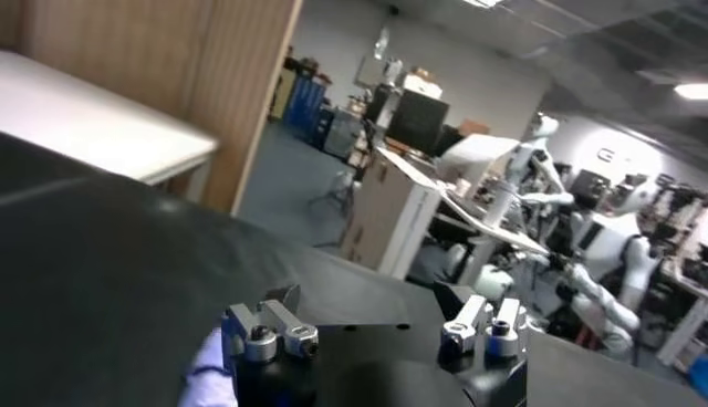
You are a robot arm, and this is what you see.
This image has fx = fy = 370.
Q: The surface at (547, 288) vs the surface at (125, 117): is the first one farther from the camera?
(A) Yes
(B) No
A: A
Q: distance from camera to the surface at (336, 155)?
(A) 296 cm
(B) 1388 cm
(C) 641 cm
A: C
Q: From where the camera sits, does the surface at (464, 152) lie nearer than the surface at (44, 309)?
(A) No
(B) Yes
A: A
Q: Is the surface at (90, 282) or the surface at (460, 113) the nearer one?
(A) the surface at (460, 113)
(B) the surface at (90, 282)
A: B
